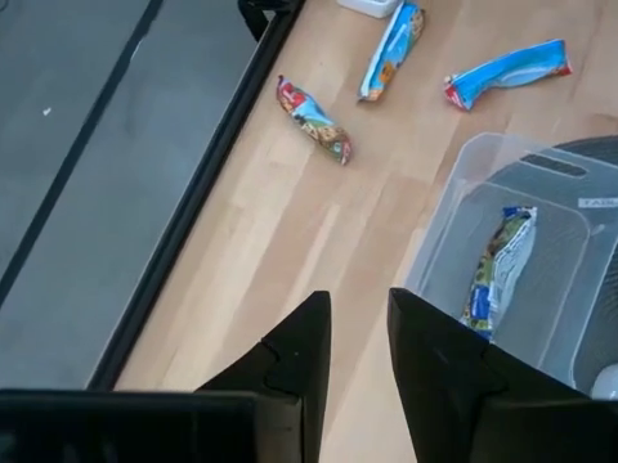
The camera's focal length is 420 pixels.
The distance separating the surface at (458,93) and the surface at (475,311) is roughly 232 mm.
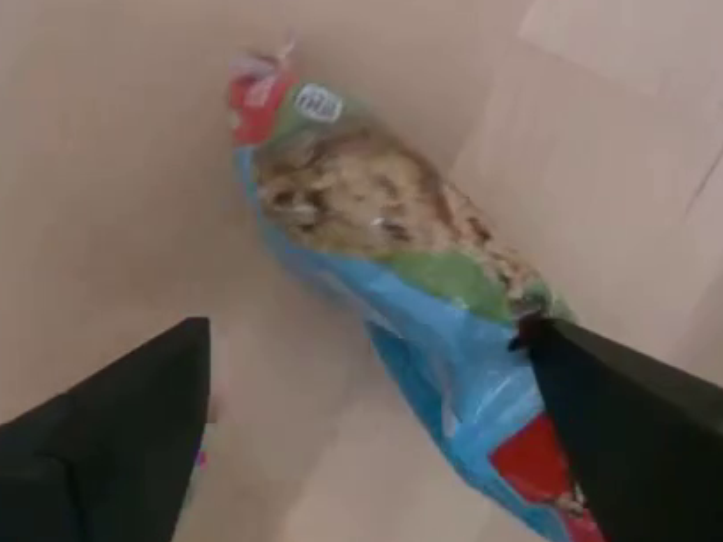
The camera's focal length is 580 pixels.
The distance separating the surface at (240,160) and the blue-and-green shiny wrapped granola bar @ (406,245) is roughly 31 mm.
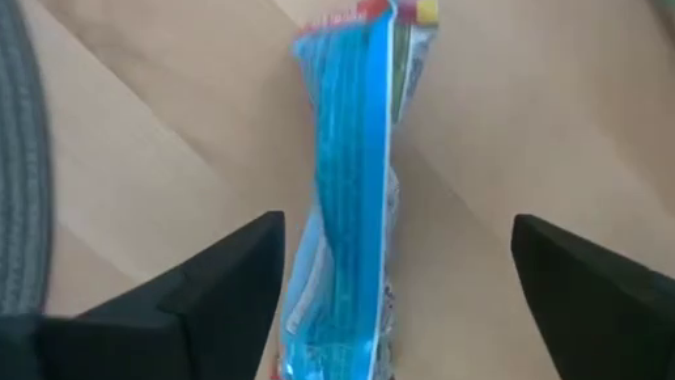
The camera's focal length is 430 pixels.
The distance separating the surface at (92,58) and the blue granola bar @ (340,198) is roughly 87 mm.
